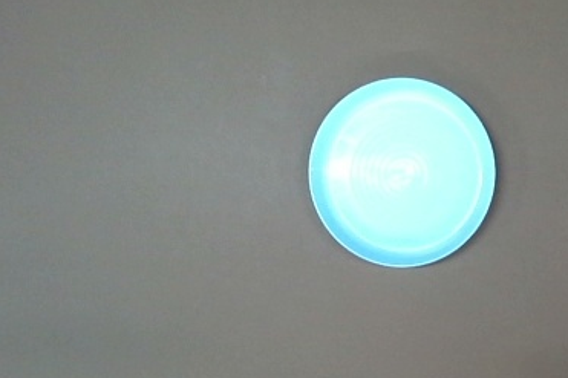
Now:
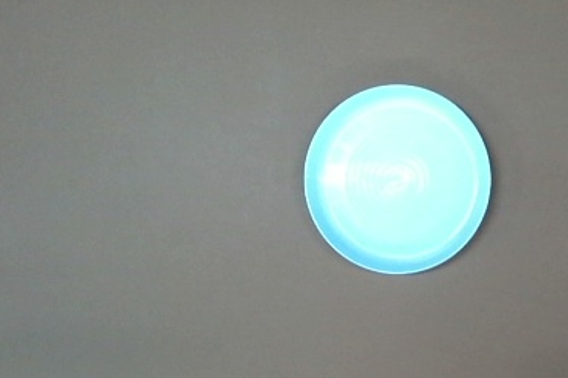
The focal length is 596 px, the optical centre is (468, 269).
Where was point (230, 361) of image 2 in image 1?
[234, 354]
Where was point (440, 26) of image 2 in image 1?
[445, 20]
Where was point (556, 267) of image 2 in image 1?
[560, 261]
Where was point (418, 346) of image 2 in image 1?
[422, 339]
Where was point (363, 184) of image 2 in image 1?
[368, 177]
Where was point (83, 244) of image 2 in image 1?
[88, 235]
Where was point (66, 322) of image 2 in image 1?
[71, 313]
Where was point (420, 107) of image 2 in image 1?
[425, 101]
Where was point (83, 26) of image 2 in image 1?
[88, 18]
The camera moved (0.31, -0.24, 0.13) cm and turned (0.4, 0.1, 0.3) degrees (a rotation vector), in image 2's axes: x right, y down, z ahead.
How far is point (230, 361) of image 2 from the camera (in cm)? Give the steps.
In image 1: (234, 354)
Lens distortion: small
With the camera's turn undone = (234, 354) rotated by (-0.4, -0.1, -0.3) degrees = (233, 360)
Shift in x = 233 − 230 = 3 px, too small to triangulate
Estimated depth ≈ 62.4 cm
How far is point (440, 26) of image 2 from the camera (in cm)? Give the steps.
In image 1: (445, 20)
Lens distortion: small
With the camera's turn undone = (445, 20) rotated by (-0.4, -0.1, -0.3) degrees = (443, 25)
Shift in x = 443 − 440 = 3 px, too small to triangulate
Estimated depth ≈ 58.7 cm
